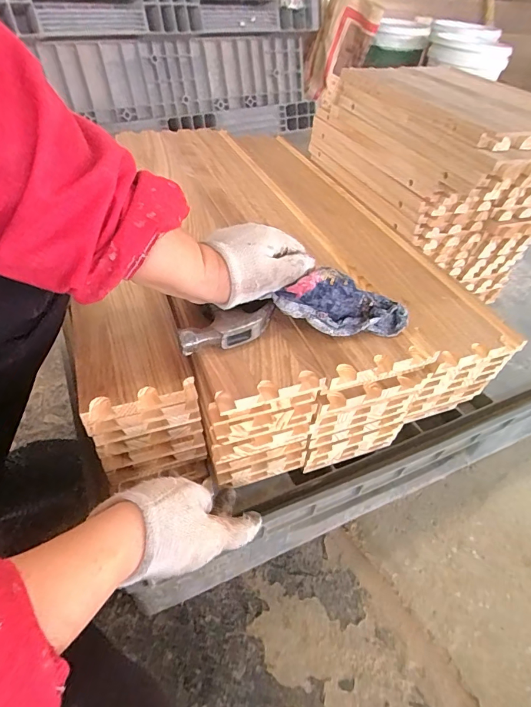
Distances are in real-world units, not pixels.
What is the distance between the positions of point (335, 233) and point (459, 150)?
0.573 feet

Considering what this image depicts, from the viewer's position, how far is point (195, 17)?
1427 mm

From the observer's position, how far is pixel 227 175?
0.656 m

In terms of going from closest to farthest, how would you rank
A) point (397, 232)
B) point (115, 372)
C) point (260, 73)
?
1. point (115, 372)
2. point (397, 232)
3. point (260, 73)

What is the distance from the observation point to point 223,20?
1.454m

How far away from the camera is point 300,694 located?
0.440 m

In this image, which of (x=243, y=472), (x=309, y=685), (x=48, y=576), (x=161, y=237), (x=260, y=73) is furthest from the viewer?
(x=260, y=73)

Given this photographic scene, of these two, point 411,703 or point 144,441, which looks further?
point 411,703

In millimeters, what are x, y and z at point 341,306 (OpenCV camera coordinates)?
(71, -44, 376)

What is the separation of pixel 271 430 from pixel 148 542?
0.476 feet

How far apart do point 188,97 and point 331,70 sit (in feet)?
2.403

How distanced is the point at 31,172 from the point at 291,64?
194.8 cm

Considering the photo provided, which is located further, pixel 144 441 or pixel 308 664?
pixel 308 664

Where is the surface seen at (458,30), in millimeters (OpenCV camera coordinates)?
(799, -1337, 1705)

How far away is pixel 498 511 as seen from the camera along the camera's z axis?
0.613 meters

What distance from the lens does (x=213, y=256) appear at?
1.140 ft

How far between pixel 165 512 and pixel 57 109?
0.268m

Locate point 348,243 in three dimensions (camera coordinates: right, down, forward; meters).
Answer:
(0.114, -0.152, 0.562)

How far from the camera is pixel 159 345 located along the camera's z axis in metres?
0.384

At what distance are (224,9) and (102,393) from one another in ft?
5.484

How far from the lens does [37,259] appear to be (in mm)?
273

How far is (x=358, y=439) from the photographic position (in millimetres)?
444
